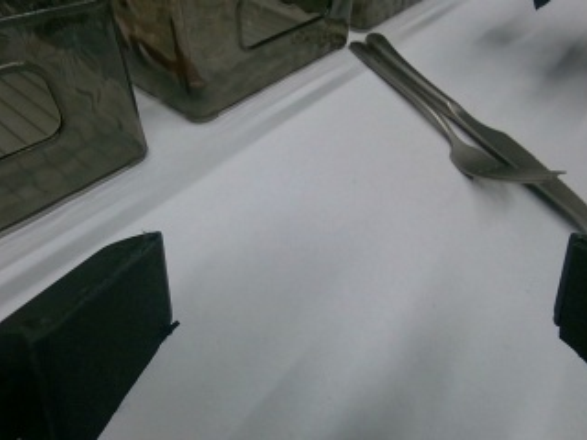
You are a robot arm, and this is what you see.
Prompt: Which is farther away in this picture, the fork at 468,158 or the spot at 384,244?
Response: The fork at 468,158.

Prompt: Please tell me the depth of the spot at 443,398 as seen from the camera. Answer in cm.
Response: 13.5 centimeters.

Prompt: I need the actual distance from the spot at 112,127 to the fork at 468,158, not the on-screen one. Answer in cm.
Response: 18.3 centimeters.

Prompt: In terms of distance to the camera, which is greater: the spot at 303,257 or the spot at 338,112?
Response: The spot at 338,112.

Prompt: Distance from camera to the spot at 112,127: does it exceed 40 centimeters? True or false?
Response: False.

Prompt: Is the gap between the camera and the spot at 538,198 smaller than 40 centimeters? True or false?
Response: True.

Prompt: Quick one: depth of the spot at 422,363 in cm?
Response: 14.3 centimeters.

